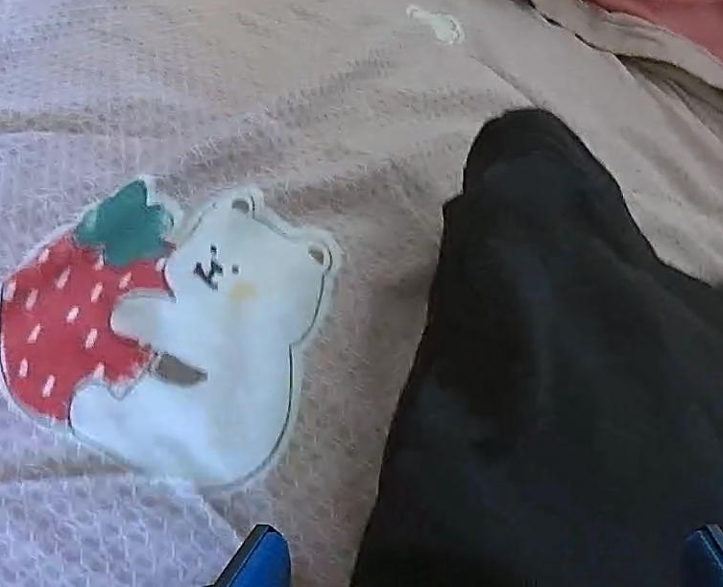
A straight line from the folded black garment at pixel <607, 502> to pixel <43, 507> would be 12.1cm long.
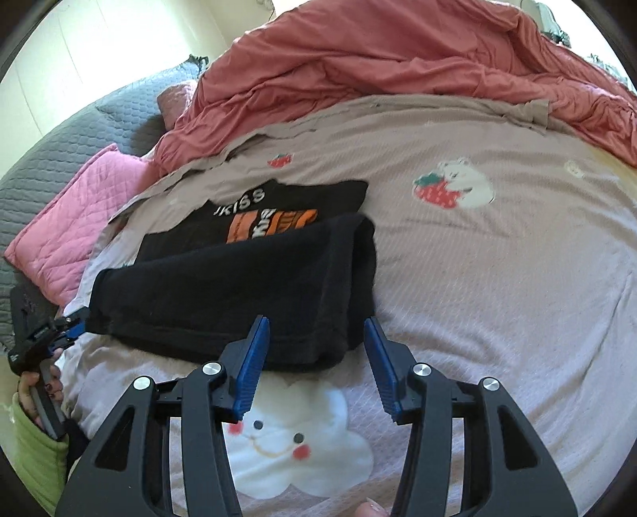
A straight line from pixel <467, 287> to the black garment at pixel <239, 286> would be 18.6cm long.
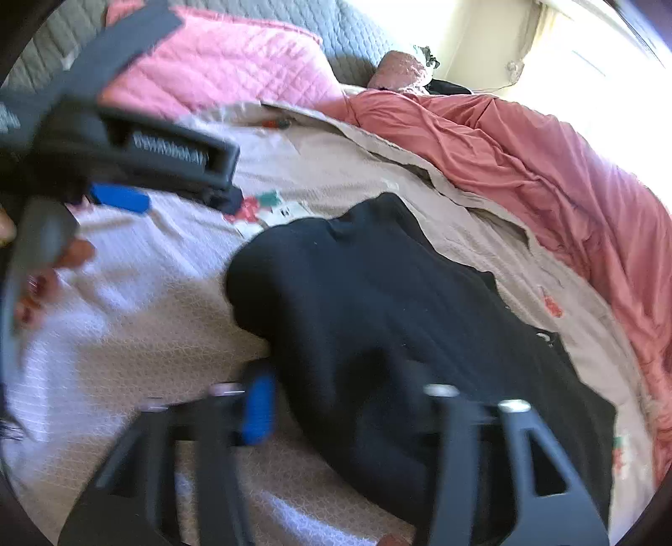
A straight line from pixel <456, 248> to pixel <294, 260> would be 23.5cm long.
